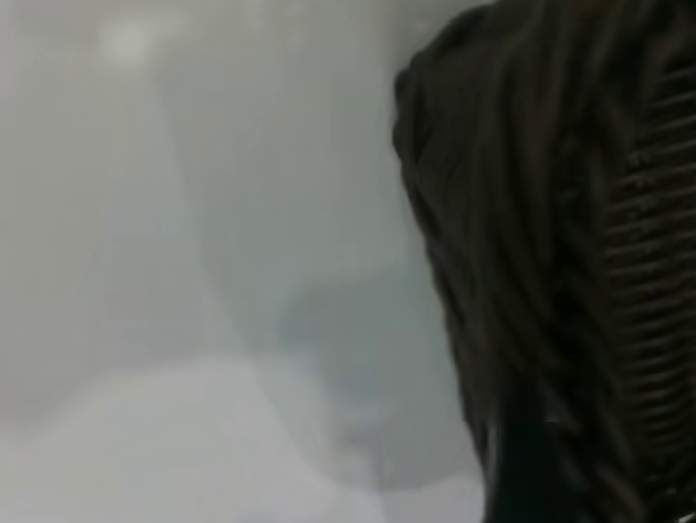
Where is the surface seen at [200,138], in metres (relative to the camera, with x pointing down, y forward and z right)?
(-0.028, 0.197, -0.034)

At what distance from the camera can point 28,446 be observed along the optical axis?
0.203 meters

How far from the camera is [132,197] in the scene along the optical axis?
0.196 metres

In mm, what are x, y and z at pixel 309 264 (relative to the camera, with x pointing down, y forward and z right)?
(1, 215, -10)

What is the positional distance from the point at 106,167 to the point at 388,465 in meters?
0.113

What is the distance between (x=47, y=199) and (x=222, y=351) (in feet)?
0.181

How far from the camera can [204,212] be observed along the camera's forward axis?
0.664ft

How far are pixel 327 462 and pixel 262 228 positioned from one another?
0.070 metres

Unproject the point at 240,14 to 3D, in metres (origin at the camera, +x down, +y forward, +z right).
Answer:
(-0.055, 0.193, -0.024)

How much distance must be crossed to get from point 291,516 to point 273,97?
0.113 metres

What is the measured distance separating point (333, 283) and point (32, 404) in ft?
0.252

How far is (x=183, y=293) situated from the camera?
0.206 metres

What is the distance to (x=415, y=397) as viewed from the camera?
236 mm

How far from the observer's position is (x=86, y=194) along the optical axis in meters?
0.192

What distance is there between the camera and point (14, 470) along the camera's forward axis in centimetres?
20.4

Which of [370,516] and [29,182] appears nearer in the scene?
[29,182]

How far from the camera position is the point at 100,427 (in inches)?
8.20

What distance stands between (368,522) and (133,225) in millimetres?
109

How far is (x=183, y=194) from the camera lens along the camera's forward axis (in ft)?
0.655
